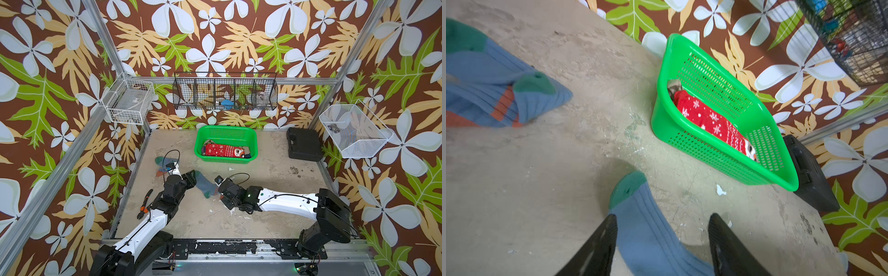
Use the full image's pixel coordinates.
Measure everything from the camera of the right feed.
* **end effector tip to the matching sock located at (494, 95) distance:** 22 cm
